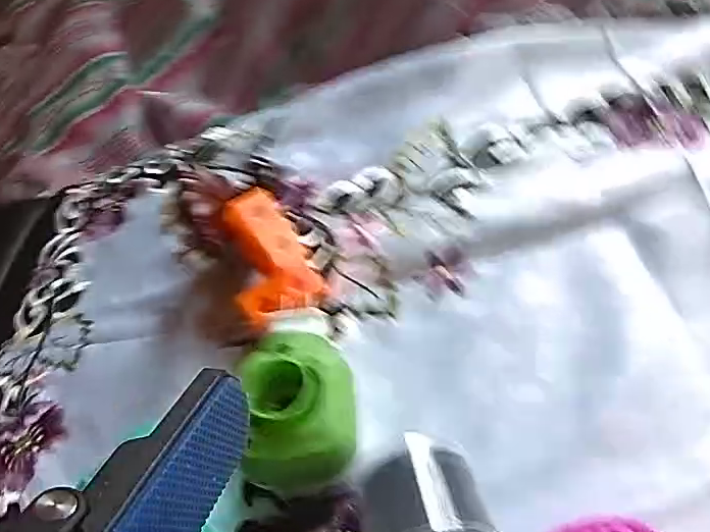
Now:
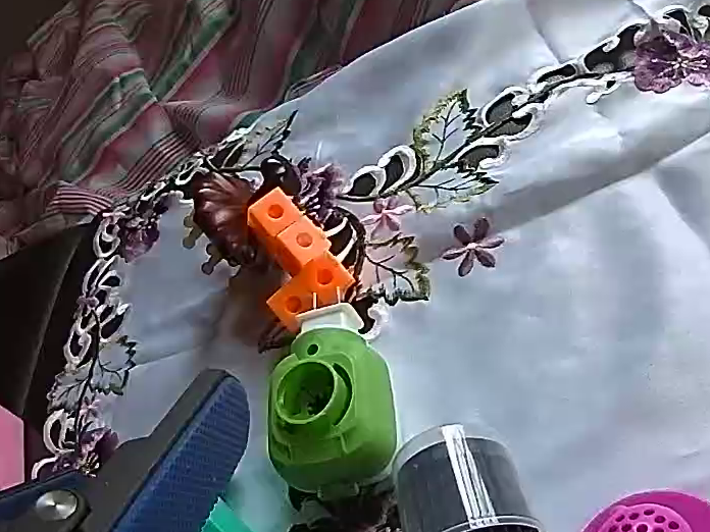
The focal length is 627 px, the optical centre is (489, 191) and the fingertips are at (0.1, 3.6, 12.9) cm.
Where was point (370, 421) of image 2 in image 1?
[335, 424]
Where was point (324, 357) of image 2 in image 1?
[296, 357]
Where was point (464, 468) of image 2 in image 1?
[428, 476]
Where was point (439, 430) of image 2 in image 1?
[404, 439]
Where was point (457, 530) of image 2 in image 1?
out of view
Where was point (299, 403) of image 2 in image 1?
[266, 399]
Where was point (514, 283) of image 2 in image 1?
[481, 312]
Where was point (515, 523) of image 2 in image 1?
out of view
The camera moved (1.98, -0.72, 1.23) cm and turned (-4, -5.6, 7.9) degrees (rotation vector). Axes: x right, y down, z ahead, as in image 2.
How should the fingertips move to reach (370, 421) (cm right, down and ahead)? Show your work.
Match in image 1: (335, 424)
Lens distortion: large, but it has little effect on this depth
With the camera's turn undone = (335, 424) rotated by (4, 5.6, -7.9) degrees = (430, 386)
Disparity in x = 430 - 370 = 60 px
Pixels from centre = 430 - 489 = -59 px
Depth = (focal length × move right - pixels from centre × move ahead) / disparity = (627 × 1.98 - (-59) × 1.23) / 60 = (1241.46 - (-72.57)) / 60 = 1314.03 / 60 = 21.9 cm
Right of the camera ≈ -4.4 cm
Down from the camera ≈ 8.5 cm
From the fingertips = (right, down, depth) - fingertips = (-4.4, 8.5, 21.9) - (0.1, 3.6, 12.9) = (-4.5, 4.9, 9.0) cm
Would the fingertips close on that exact spot? no
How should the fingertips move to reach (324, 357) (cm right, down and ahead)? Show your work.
Match in image 1: (296, 357)
Lens distortion: large, but it has little effect on this depth
With the camera's turn undone = (296, 357) rotated by (4, 5.6, -7.9) degrees = (384, 328)
Disparity in x = 384 - 324 = 60 px
Pixels from centre = 384 - 489 = -105 px
Depth = (focal length × move right - pixels from centre × move ahead) / disparity = (627 × 1.98 - (-105) × 1.23) / 60 = (1241.46 - (-129.15)) / 60 = 1370.61 / 60 = 22.8 cm
Right of the camera ≈ -6.3 cm
Down from the camera ≈ 6.4 cm
From the fingertips = (right, down, depth) - fingertips = (-6.3, 6.4, 22.8) - (0.1, 3.6, 12.9) = (-6.4, 2.8, 9.9) cm
Would the fingertips close on that exact spot? no
